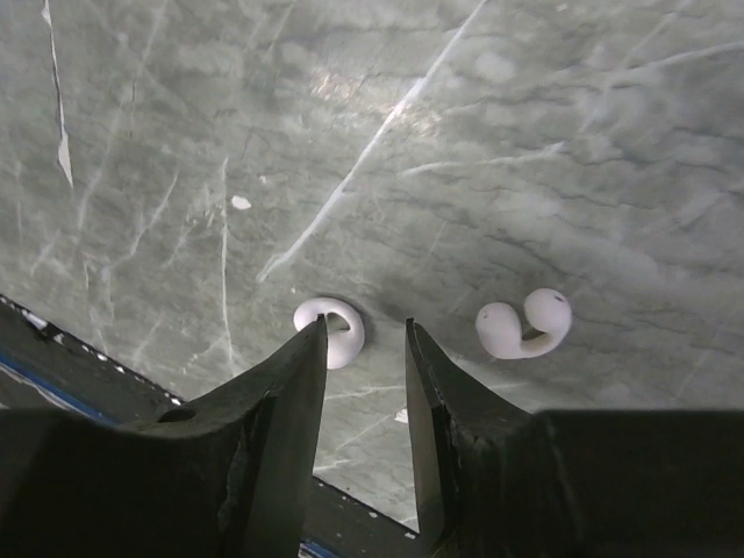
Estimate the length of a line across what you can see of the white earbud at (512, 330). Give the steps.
Real size ≈ 2.7 cm
Opposite edges: (481, 340), (571, 312)
Size in the image = √((571 − 481)² + (340 − 312)²) = 94 px
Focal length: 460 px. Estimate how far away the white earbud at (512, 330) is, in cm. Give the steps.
Distance = focal length × real size ÷ size in the image = 460 × 2.7 ÷ 94 = 13.2 cm
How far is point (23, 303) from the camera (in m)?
0.26
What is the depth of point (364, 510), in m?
0.23
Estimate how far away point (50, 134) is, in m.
0.19
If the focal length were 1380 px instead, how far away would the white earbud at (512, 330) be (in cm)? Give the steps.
Distance = focal length × real size ÷ size in the image = 1380 × 2.7 ÷ 94 = 39.6 cm
